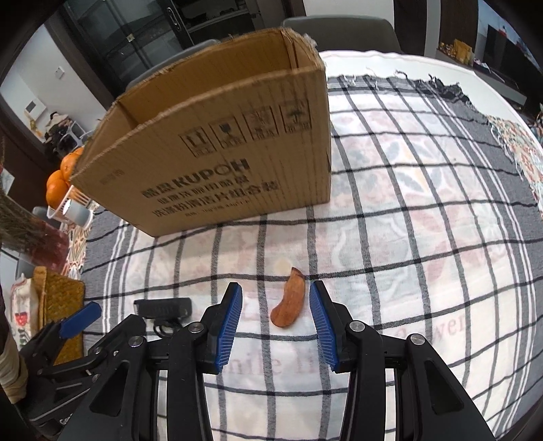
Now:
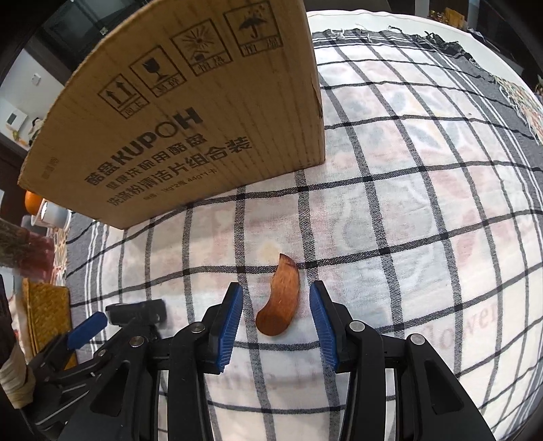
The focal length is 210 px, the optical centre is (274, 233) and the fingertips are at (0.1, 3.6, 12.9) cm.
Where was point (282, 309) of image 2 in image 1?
[291, 308]
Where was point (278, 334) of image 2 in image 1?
[286, 327]
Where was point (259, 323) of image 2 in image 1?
[273, 318]
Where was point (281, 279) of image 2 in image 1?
[291, 285]
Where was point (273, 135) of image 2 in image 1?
[295, 181]
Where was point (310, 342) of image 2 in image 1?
[310, 335]
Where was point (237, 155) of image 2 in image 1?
[267, 193]
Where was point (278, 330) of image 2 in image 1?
[287, 324]
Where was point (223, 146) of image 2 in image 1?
[259, 185]
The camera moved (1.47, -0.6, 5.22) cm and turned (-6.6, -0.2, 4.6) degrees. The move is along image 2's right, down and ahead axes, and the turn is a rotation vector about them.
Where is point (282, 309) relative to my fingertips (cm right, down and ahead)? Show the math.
In image 1: (291, 308)
Lens distortion: small
Without the rotation = (291, 308) rotated by (6.6, 0.2, -4.6) degrees = (296, 280)
Parallax in y = 280 - 309 = -29 px
Pixels from centre = 280 - 233 = 47 px
Depth = (focal length · move down - pixels from centre · move ahead) / parallax = (210 · (-0.6) - 47 · 5.22) / (-29) = (-126 - 245.34) / (-29) = -371.34 / (-29) = 12.8 cm
Right of the camera ≈ 0.5 cm
Down from the camera ≈ 4.9 cm
From the fingertips = (right, down, depth) - fingertips = (0.5, 4.9, 12.8) - (0.1, 3.6, 12.9) = (0.4, 1.3, -0.1) cm
If I closed now, would that point be between the fingertips? maybe
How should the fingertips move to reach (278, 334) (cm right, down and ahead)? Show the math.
In image 1: (286, 327)
Lens distortion: small
Without the rotation = (286, 327) rotated by (6.6, 0.2, -4.6) degrees = (292, 298)
Parallax in y = 298 - 334 = -36 px
Pixels from centre = 298 - 233 = 65 px
Depth = (focal length · move down - pixels from centre · move ahead) / parallax = (210 · (-0.6) - 65 · 5.22) / (-36) = (-126 - 339.3) / (-36) = -465.3 / (-36) = 12.9 cm
Right of the camera ≈ 0.2 cm
Down from the camera ≈ 6.8 cm
From the fingertips = (right, down, depth) - fingertips = (0.2, 6.8, 12.9) - (0.1, 3.6, 12.9) = (0.1, 3.2, 0.0) cm
If I closed now, would that point be between the fingertips? no
